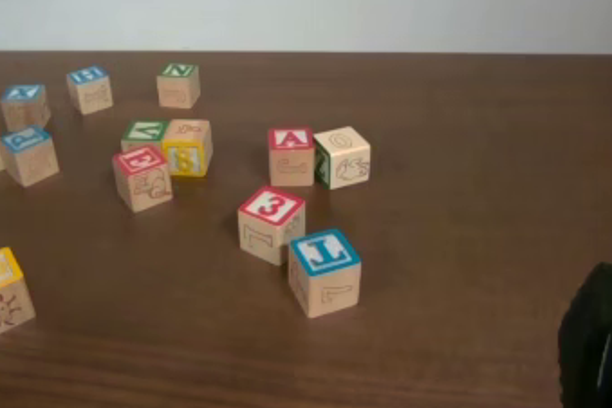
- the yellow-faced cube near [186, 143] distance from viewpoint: 42 centimeters
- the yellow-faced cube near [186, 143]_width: 4 centimeters
